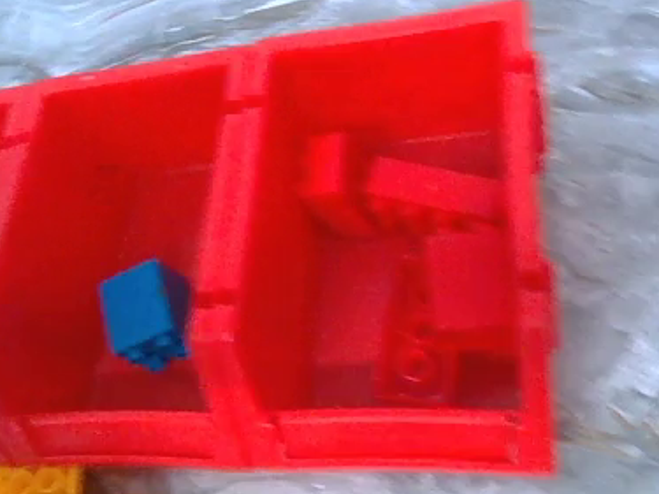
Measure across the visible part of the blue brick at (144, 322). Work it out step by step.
Actual span ≈ 4.9 cm
Endpoints: (144, 262), (144, 366)
Apparent span = 366 - 262 = 104 px
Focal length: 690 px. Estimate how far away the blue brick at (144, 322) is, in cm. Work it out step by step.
Distance = focal length · actual span / apparent span = 690 · 4.9 / 104 = 32.5 cm
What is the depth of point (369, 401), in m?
0.30
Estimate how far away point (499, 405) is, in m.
0.29
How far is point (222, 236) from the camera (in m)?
0.27
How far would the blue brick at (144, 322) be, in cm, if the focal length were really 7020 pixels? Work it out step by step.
Distance = focal length · actual span / apparent span = 7020 · 4.9 / 104 = 330.8 cm
